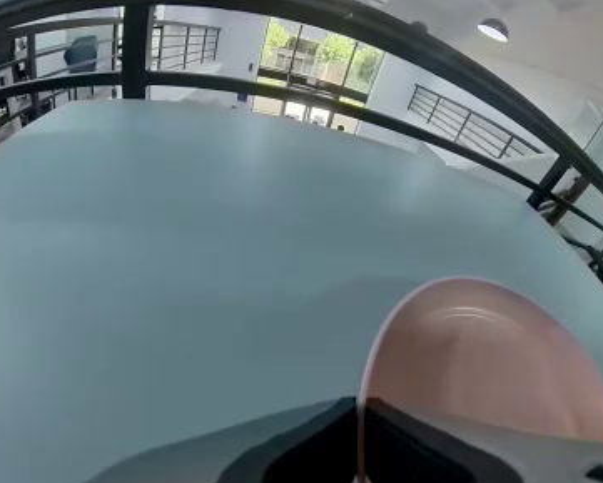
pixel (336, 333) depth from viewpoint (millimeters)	168
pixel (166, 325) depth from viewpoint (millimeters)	149
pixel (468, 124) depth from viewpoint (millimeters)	4724
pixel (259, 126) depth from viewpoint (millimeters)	441
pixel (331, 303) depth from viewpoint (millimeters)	187
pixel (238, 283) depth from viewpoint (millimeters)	185
